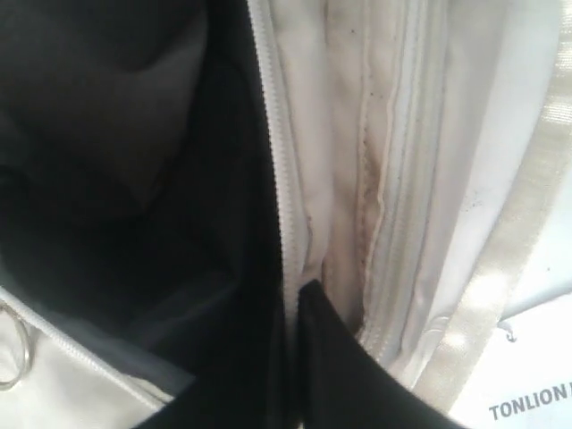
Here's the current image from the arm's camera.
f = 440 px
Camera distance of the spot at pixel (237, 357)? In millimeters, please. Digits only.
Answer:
79
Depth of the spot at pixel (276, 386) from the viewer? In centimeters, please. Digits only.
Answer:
7.3
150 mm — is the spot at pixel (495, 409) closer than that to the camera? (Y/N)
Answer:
N
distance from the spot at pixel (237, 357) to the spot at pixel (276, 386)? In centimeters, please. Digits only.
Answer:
1.0
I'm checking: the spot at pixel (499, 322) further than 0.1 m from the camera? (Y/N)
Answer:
Y
